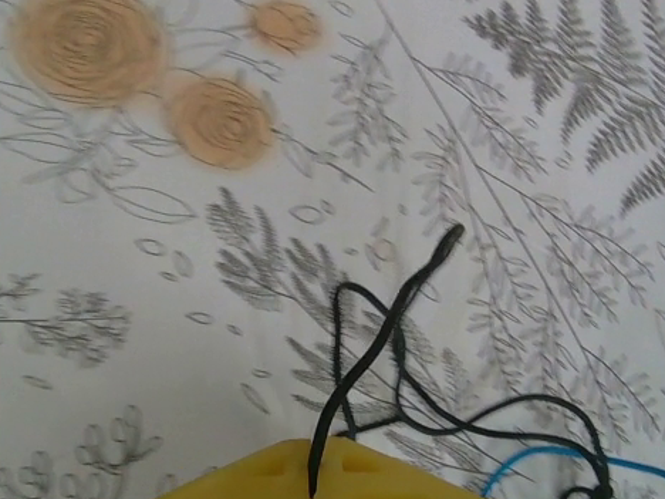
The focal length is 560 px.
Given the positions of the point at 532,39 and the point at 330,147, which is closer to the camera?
the point at 330,147

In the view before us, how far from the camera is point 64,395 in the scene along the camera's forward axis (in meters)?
0.12

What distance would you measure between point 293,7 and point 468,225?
3.33 inches

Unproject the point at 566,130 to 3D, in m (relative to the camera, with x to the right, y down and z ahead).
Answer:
(0.078, -0.040, 0.190)

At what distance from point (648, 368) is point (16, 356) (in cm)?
17.6

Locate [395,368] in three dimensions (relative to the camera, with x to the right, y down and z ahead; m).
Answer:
(0.017, 0.032, 0.147)

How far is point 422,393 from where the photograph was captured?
5.78 inches

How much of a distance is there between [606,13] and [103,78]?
0.596 feet

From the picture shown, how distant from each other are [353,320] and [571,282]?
7.3 centimetres

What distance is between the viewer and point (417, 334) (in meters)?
0.15

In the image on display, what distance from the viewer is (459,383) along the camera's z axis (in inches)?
5.96

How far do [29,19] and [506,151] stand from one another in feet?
0.47

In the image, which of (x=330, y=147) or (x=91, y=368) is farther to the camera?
(x=330, y=147)

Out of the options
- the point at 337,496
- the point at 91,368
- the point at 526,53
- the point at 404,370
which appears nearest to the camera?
the point at 337,496

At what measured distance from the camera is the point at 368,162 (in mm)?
162

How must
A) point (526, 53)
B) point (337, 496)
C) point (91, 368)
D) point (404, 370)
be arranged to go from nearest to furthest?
1. point (337, 496)
2. point (91, 368)
3. point (404, 370)
4. point (526, 53)

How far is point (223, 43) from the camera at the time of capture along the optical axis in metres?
0.16

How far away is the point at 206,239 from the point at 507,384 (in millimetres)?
92

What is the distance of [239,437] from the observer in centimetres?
13.0

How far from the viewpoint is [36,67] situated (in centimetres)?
14.0

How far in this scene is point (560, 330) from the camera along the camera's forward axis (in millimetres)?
166

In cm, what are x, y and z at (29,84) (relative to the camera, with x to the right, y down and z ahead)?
(-7.8, -4.2, 13.8)

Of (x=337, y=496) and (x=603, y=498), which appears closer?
(x=337, y=496)
